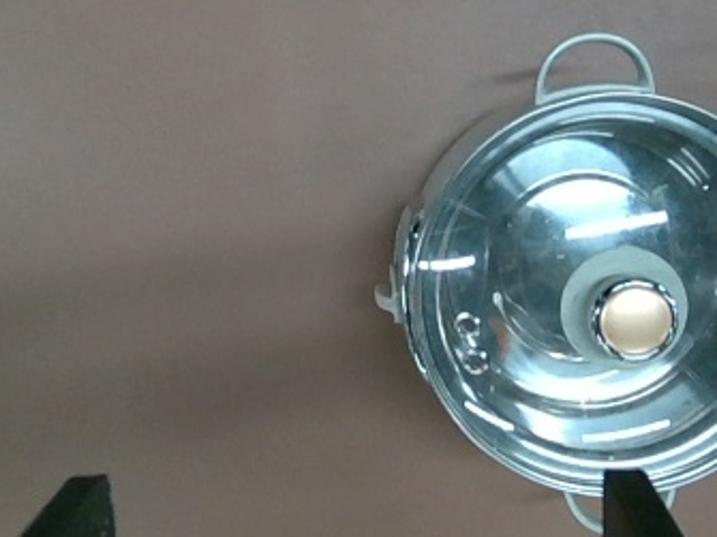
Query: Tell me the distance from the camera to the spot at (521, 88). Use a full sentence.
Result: The distance between the lens and the spot at (521, 88) is 59.3 centimeters.
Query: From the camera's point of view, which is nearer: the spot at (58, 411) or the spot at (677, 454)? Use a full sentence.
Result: Of the spot at (58, 411) and the spot at (677, 454), the one in front from the camera's view is the spot at (677, 454).
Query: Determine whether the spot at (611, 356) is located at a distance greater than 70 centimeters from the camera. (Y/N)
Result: N
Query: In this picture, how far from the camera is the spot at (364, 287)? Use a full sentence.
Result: Relative to the camera, the spot at (364, 287) sits at a depth of 62.9 centimeters.
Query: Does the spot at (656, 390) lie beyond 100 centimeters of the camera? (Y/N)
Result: N
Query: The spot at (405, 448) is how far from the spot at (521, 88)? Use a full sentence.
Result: The straight-line distance between the spot at (521, 88) and the spot at (405, 448) is 28.6 centimeters.
